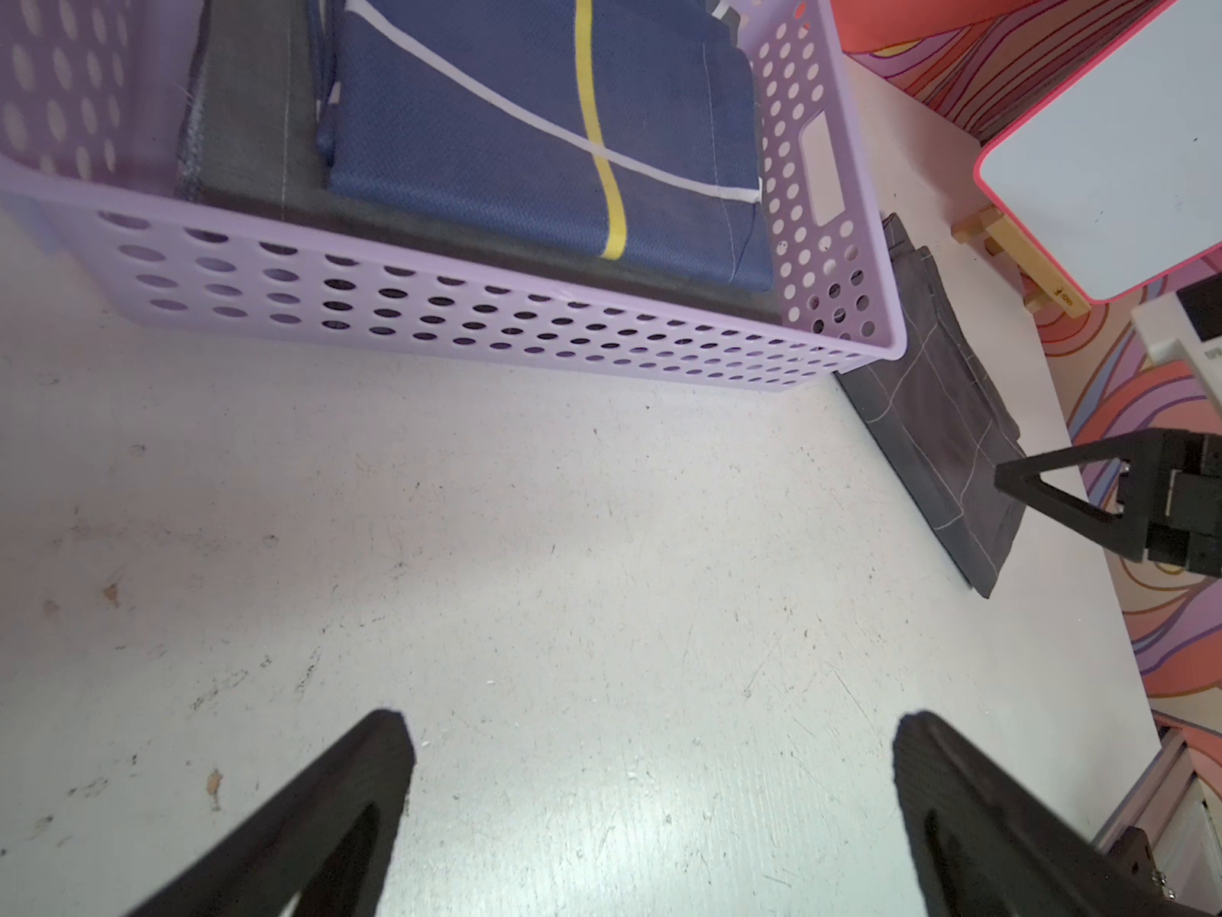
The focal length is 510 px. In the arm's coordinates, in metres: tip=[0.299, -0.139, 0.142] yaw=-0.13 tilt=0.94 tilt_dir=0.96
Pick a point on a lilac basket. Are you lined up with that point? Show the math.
Lilac basket: at (54, 84)
Where the gripper would land if lowered straight down: (467, 689)
Gap right in the picture ≈ -0.132 m
Gap up in the picture ≈ 0.139 m
Picture right, in the arm's axes = (cos(yaw), sin(yaw)) = (cos(-0.13), sin(-0.13)) = (0.992, -0.130)
Picture up, in the arm's axes = (-sin(yaw), cos(yaw)) = (0.130, 0.992)
Move = gap right * picture right + gap up * picture up = -0.132 * (0.992, -0.130) + 0.139 * (0.130, 0.992) = (-0.113, 0.155) m
Goal = tip + move = (0.299, -0.139) + (-0.113, 0.155) = (0.186, 0.016) m
Length of the move = sqrt((-0.113)^2 + 0.155^2) = 0.192 m
Lined up (within 0.02 m)? 0.192 >= 0.02, so no
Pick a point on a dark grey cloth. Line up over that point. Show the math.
Dark grey cloth: at (930, 406)
Where the gripper would land if lowered straight down: (467, 689)
Gap right in the picture ≈ 0.344 m
Gap up in the picture ≈ 0.186 m
Picture right, in the arm's axes = (cos(yaw), sin(yaw)) = (cos(-0.13), sin(-0.13)) = (0.992, -0.130)
Picture up, in the arm's axes = (-sin(yaw), cos(yaw)) = (0.130, 0.992)
Move = gap right * picture right + gap up * picture up = 0.344 * (0.992, -0.130) + 0.186 * (0.130, 0.992) = (0.365, 0.140) m
Goal = tip + move = (0.299, -0.139) + (0.365, 0.140) = (0.664, 0.001) m
Length of the move = sqrt(0.365^2 + 0.140^2) = 0.391 m
Lined up before the move (within 0.02 m)? 0.391 >= 0.02, so no
